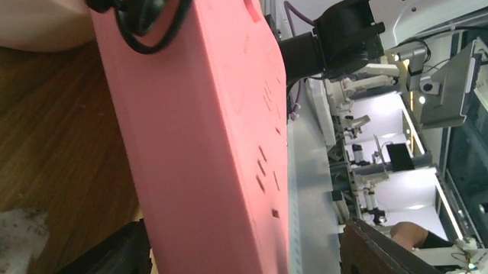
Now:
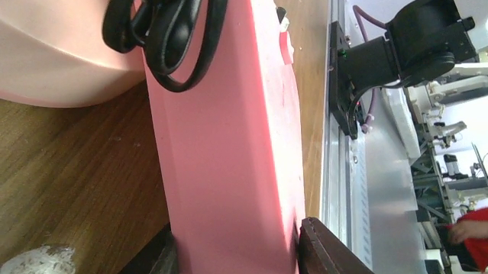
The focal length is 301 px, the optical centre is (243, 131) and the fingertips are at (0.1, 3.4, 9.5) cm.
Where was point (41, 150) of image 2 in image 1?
[8, 111]
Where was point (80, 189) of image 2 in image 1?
[49, 153]
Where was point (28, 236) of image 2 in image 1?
[1, 199]
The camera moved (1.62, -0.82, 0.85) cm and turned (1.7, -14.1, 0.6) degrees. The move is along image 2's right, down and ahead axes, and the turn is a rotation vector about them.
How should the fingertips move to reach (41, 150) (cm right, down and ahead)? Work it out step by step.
Same point in image 1: (8, 111)
Lens distortion: small
Without the rotation = (8, 111) rotated by (-1.7, 14.1, -0.6) degrees = (110, 124)
Disparity in x = 110 - 41 = 69 px
Pixels from centre = 110 - 243 = -133 px
Depth = (focal length · move right - pixels from centre · move ahead) / disparity = (301 · 1.62 - (-133) · 0.85) / 69 = (487.62 - (-113.05)) / 69 = 600.67 / 69 = 8.7 cm
Right of the camera = (x - centre x) · depth / focal length = (41 - 243) · 8.7 / 301 = -5.8 cm
Down from the camera = (y - centre y) · depth / focal length = (150 - 131) · 8.7 / 301 = 0.5 cm
Offset = (right, down, depth) - fingertips = (-5.8, 0.5, 8.7) - (0.1, 3.4, 9.5) = (-5.9, -2.9, -0.8) cm
Would the fingertips close on that exact spot? no
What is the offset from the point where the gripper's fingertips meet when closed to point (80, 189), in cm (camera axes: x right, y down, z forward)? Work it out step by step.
Same point in image 1: (49, 153)
Lens distortion: small
Without the rotation = (49, 153) rotated by (-1.7, 14.1, -0.6) degrees = (141, 160)
Disparity in x = 141 - 80 = 61 px
Pixels from centre = 141 - 243 = -102 px
Depth = (focal length · move right - pixels from centre · move ahead) / disparity = (301 · 1.62 - (-102) · 0.85) / 61 = (487.62 - (-86.7)) / 61 = 574.32 / 61 = 9.4 cm
Right of the camera = (x - centre x) · depth / focal length = (80 - 243) · 9.4 / 301 = -5.1 cm
Down from the camera = (y - centre y) · depth / focal length = (189 - 131) · 9.4 / 301 = 1.8 cm
Offset = (right, down, depth) - fingertips = (-5.1, 1.8, 9.4) - (0.1, 3.4, 9.5) = (-5.2, -1.6, -0.1) cm
Would the fingertips close on that exact spot? no
